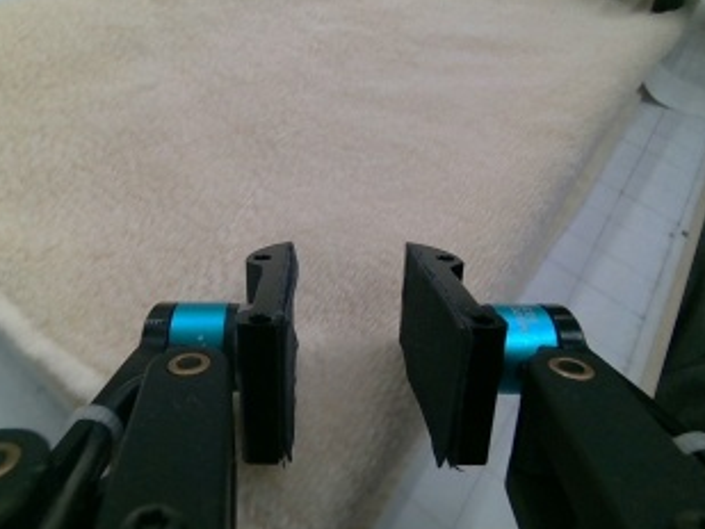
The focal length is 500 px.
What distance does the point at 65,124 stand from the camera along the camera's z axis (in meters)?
0.162

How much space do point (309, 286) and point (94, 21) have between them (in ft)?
0.512

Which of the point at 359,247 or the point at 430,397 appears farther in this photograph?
the point at 359,247

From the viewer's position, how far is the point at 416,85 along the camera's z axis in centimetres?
22.7

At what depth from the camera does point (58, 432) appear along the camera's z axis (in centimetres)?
9.3

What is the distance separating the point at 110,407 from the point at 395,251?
10.9cm

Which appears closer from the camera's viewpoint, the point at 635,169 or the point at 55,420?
the point at 55,420

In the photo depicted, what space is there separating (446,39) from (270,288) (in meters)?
0.221

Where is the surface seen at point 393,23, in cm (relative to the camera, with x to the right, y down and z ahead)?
(2.1, -12.5, 25.9)

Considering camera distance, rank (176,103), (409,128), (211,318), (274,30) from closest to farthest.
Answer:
(211,318) → (176,103) → (409,128) → (274,30)

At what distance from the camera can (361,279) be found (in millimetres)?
144

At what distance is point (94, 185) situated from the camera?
0.147 m

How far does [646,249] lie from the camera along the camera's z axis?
198 mm

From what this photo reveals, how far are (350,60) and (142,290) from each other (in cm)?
15.7

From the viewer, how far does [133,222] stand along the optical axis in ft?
0.454

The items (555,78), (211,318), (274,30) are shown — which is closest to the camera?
(211,318)

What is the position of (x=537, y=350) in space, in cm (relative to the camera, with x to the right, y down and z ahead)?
(2.8, 1.3, 7.8)

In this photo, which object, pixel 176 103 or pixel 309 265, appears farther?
pixel 176 103

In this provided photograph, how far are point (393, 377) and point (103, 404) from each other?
67 mm

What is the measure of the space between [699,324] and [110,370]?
1.042ft

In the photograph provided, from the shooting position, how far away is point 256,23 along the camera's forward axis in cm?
22.9

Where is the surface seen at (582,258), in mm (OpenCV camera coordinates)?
(82, -2, 187)

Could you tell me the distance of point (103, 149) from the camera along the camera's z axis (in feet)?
0.522
